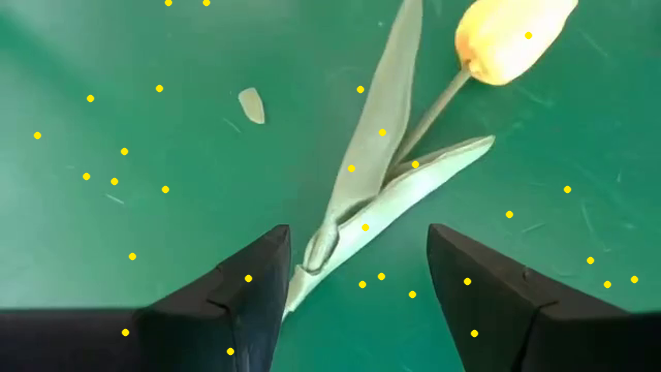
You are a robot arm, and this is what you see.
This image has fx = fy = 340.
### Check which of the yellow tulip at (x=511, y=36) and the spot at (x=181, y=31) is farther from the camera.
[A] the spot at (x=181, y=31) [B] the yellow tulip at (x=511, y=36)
[A] the spot at (x=181, y=31)

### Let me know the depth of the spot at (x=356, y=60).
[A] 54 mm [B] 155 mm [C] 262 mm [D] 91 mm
[B] 155 mm

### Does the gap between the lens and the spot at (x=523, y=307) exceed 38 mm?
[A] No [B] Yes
[B] Yes

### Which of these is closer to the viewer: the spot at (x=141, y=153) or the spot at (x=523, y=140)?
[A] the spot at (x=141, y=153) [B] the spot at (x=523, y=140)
[B] the spot at (x=523, y=140)

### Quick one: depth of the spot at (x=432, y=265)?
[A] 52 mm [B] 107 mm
[B] 107 mm

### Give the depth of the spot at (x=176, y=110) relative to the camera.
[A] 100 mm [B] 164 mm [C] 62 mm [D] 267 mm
[B] 164 mm

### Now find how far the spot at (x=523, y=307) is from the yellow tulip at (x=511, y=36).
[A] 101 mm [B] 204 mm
[A] 101 mm

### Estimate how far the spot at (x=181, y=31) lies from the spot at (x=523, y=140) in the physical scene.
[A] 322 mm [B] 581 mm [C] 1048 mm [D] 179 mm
[D] 179 mm

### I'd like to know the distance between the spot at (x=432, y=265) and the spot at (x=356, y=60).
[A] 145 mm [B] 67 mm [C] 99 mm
[C] 99 mm

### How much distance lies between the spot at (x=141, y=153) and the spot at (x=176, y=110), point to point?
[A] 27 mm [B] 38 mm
[A] 27 mm

